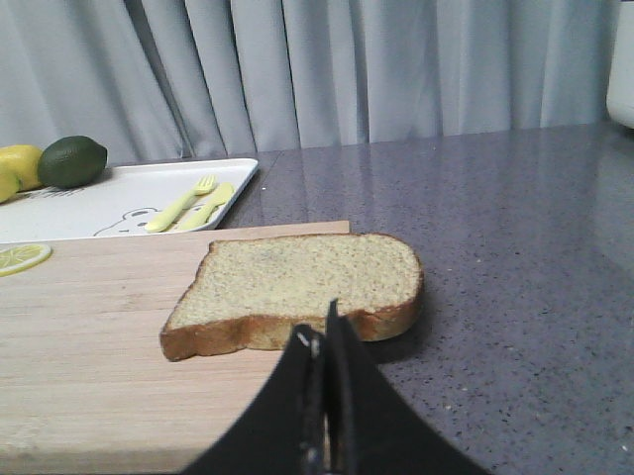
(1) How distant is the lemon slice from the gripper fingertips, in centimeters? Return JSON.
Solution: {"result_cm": 37.8}
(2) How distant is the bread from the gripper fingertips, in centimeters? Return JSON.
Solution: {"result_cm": 17.4}
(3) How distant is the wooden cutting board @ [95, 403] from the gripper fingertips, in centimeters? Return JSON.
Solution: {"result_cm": 16.6}
